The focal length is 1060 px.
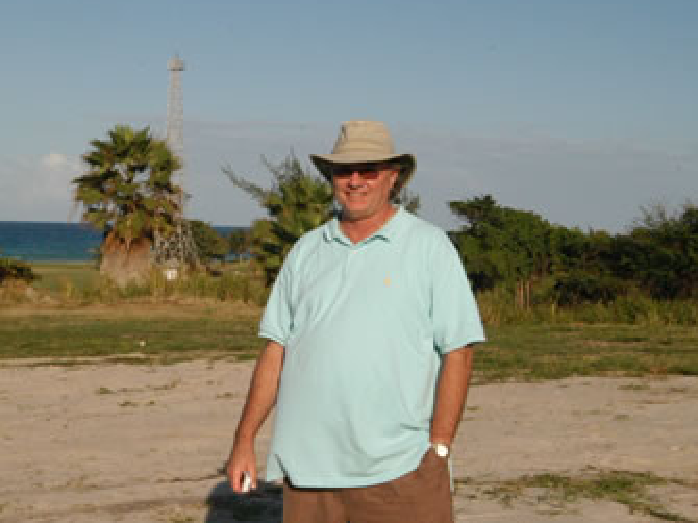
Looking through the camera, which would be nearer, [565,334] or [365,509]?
[365,509]

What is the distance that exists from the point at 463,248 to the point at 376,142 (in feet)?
88.4

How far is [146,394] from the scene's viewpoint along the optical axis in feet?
36.8

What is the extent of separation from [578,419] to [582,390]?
69.4 inches

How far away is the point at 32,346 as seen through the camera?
654 inches

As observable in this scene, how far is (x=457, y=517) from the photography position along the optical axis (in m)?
6.18

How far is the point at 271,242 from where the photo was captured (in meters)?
29.0

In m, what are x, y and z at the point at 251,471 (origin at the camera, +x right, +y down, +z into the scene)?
(-0.34, 0.72, 3.65)

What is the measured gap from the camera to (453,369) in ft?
11.5

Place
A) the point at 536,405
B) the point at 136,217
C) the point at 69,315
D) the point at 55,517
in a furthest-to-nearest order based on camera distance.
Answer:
the point at 136,217 > the point at 69,315 > the point at 536,405 > the point at 55,517

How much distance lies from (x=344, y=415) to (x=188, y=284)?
87.1ft

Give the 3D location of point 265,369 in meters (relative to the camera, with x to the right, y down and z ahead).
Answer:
(-0.30, 0.38, 3.74)

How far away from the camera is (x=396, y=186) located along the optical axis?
12.5 feet

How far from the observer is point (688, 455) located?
8.07 meters

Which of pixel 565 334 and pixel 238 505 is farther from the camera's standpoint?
pixel 565 334

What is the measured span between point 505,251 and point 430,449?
26.8 m

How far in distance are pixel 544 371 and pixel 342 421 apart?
9716 millimetres

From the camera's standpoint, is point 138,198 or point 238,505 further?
point 138,198

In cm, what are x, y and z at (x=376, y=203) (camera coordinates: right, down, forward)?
(9, -20, 360)

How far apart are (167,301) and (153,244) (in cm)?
514

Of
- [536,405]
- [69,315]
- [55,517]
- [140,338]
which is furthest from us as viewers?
[69,315]

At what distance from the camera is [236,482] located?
3.62 metres

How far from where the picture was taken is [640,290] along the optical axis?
26.5 meters
